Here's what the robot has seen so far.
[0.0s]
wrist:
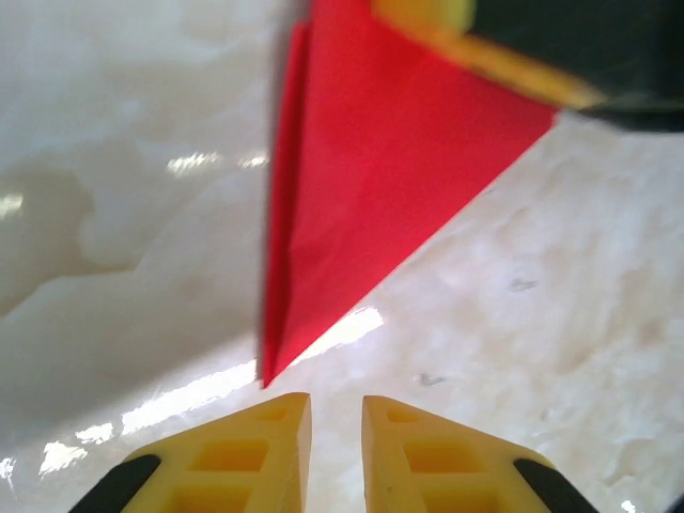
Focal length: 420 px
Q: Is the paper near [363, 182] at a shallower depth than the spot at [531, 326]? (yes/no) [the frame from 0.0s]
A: Yes.
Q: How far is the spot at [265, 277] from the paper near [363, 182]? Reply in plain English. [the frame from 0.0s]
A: The spot at [265, 277] and the paper near [363, 182] sit about 3.9 centimetres from each other.
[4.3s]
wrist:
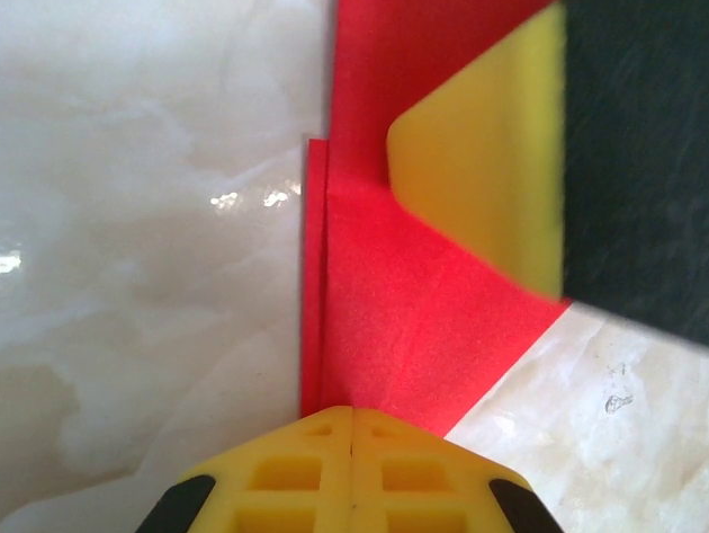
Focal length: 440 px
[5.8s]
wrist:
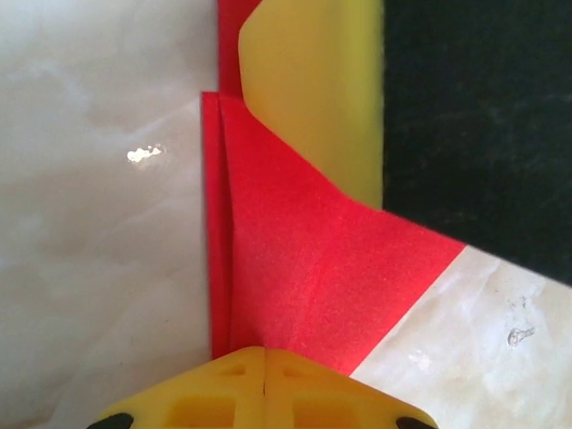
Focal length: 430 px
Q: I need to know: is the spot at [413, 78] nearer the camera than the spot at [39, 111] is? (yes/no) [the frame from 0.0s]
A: No.
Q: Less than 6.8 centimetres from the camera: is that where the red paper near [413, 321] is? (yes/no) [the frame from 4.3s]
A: No.
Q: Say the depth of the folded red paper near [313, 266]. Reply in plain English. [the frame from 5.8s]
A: In camera coordinates, the folded red paper near [313, 266] has a depth of 9.6 centimetres.
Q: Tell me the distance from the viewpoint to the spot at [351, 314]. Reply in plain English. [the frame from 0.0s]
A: The estimated depth of the spot at [351, 314] from the camera is 12.9 centimetres.
